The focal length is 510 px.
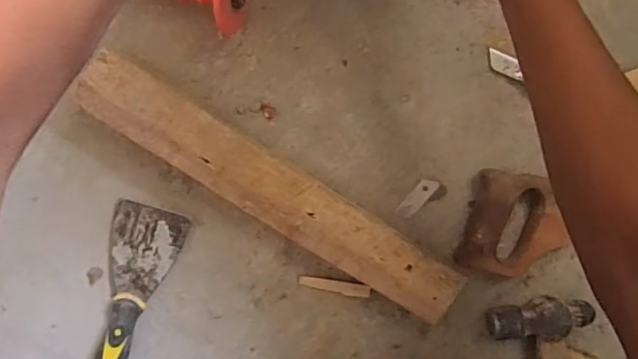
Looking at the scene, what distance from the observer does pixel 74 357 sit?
53.3 cm

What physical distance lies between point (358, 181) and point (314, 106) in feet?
0.29

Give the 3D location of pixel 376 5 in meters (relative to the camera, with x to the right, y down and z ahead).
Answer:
(0.058, -0.172, 0.507)

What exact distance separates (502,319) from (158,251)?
35.4cm

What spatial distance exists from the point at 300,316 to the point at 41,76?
40.3 centimetres

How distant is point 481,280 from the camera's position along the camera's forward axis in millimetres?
537

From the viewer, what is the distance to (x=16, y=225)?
507 mm

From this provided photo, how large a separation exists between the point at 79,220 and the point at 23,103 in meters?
0.36

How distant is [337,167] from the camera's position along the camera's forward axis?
1.728 ft

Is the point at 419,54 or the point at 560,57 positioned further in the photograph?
the point at 419,54

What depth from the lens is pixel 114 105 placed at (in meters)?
0.47

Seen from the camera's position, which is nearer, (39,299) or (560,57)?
(560,57)

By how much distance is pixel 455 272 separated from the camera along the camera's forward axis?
0.51m

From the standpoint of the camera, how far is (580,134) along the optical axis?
0.32m

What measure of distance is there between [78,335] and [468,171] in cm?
43.1

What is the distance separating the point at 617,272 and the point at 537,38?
15.7cm

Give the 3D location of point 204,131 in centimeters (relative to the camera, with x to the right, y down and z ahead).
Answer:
(-10.5, -4.4, 47.9)

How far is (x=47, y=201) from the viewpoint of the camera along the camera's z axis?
509mm

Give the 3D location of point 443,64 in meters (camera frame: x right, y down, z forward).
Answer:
(0.129, -0.118, 0.525)

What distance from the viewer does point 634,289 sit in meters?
0.30
